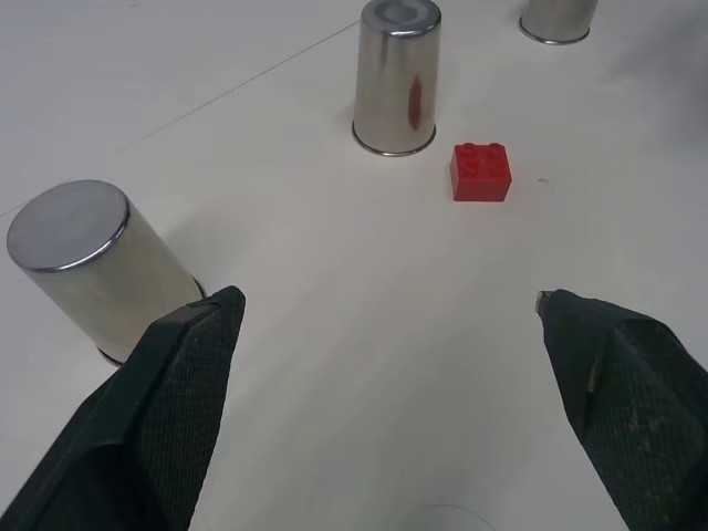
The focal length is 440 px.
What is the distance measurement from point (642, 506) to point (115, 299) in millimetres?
188

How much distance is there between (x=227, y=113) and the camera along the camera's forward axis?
320mm

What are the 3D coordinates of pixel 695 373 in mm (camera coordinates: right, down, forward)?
(49, 15, 62)

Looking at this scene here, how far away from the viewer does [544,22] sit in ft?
1.165

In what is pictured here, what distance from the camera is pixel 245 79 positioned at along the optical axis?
0.342 metres

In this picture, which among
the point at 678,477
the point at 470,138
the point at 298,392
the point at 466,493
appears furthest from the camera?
the point at 470,138

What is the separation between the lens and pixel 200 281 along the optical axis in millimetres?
241

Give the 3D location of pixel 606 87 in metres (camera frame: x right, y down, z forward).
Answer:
(0.190, -0.135, 0.324)

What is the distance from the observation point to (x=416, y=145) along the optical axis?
28.7cm

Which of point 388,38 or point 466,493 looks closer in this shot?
point 466,493

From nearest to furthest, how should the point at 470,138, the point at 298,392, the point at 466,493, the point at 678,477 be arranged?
the point at 678,477
the point at 466,493
the point at 298,392
the point at 470,138

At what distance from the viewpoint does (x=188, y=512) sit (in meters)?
0.069

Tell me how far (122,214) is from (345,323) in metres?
0.113

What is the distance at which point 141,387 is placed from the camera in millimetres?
61

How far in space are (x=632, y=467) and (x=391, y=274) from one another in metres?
0.175

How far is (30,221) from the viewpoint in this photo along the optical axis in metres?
0.172

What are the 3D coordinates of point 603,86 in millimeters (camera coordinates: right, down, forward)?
(188, -136, 324)

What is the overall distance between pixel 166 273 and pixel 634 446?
18.9 centimetres

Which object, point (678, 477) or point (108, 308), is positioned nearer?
point (678, 477)

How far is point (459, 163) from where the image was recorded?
0.845 feet

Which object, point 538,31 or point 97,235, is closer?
point 97,235

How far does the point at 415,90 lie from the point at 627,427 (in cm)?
23.0
